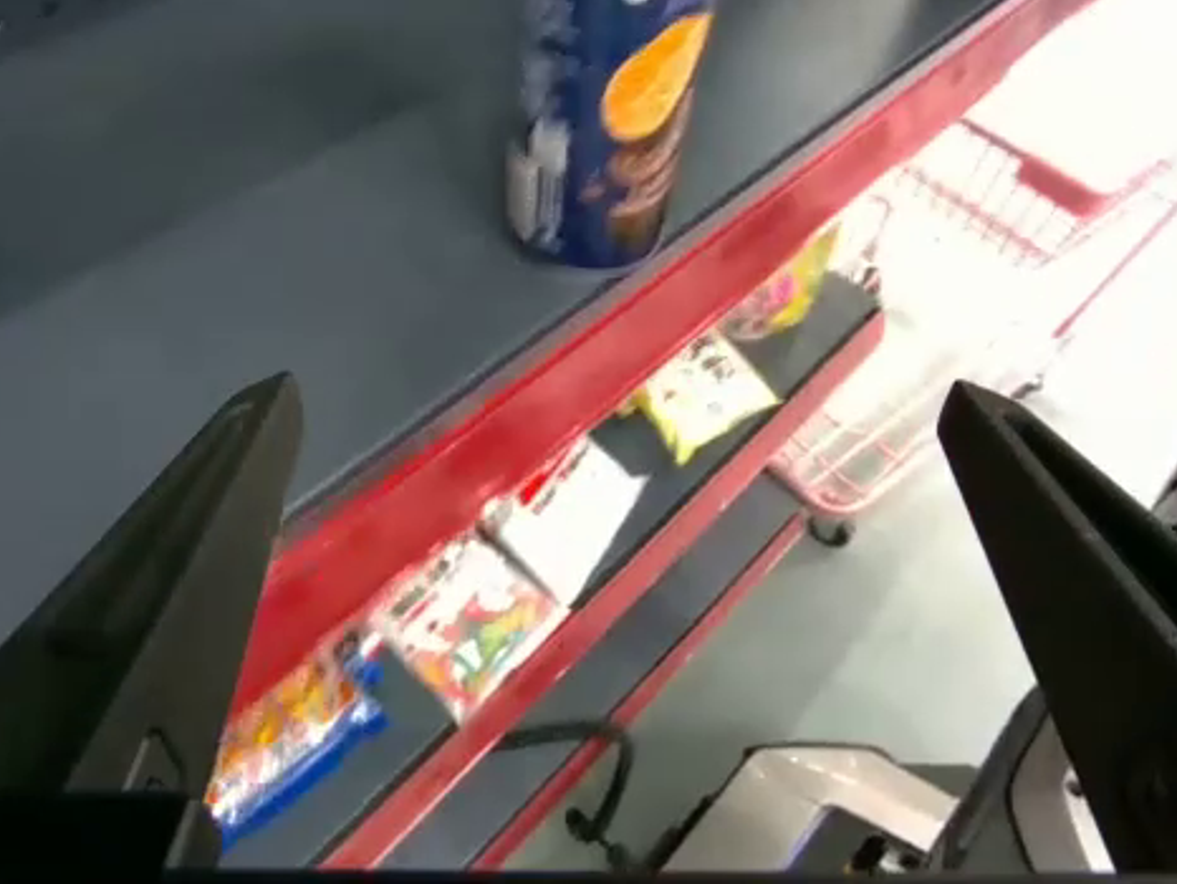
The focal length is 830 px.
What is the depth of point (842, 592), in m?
1.327
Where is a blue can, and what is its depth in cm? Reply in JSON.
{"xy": [620, 26], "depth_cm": 25.8}
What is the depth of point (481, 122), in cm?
38.3
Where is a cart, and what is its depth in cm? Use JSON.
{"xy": [1024, 210], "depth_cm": 80.6}
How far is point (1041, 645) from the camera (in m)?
0.105
